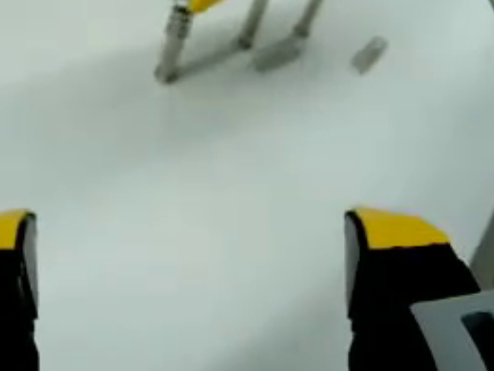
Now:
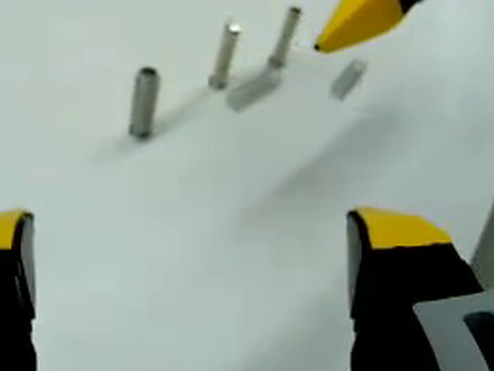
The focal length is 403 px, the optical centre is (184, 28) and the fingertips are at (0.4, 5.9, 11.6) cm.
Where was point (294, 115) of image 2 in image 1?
[316, 84]
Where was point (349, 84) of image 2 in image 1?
[369, 60]
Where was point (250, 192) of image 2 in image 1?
[267, 160]
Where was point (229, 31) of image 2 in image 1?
out of view
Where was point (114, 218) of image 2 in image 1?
[131, 170]
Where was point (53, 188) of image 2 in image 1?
[70, 142]
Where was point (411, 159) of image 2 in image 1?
[425, 141]
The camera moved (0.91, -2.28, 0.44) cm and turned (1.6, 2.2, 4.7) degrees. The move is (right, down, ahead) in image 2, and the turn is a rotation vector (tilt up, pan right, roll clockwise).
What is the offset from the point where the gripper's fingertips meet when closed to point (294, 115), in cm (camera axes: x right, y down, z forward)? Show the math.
In image 1: (316, 84)
Lens distortion: small
Corrected for the turn = (316, 84) rotated by (-1.6, -2.2, -4.7) degrees = (304, 84)
Parallax in y = 84 - 115 = -31 px
Pixels from centre = 84 - 28 = 56 px
Depth = (focal length * move down - pixels from centre * move ahead) / parallax = (403 * (-2.28) - 56 * 0.44) / (-31) = (-918.84 - 24.64) / (-31) = -943.48 / (-31) = 30.4 cm
Right of the camera ≈ 8.7 cm
Down from the camera ≈ 6.9 cm
From the fingertips = (right, down, depth) - fingertips = (8.7, 6.9, 30.4) - (0.4, 5.9, 11.6) = (8.3, 1.0, 18.8) cm
Would the fingertips close on that exact spot? no
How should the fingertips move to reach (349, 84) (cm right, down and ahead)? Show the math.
In image 1: (369, 60)
Lens distortion: large, but it mostly cancels out here
Corrected for the turn = (369, 60) rotated by (-1.6, -2.2, -4.7) degrees = (353, 56)
Parallax in y = 56 - 84 = -28 px
Pixels from centre = 56 - 28 = 28 px
Depth = (focal length * move down - pixels from centre * move ahead) / parallax = (403 * (-2.28) - 28 * 0.44) / (-28) = (-918.84 - 12.32) / (-28) = -931.16 / (-28) = 33.3 cm
Right of the camera ≈ 14.5 cm
Down from the camera ≈ 4.9 cm
From the fingertips = (right, down, depth) - fingertips = (14.5, 4.9, 33.3) - (0.4, 5.9, 11.6) = (14.1, -1.0, 21.7) cm
Would the fingertips close on that exact spot? no
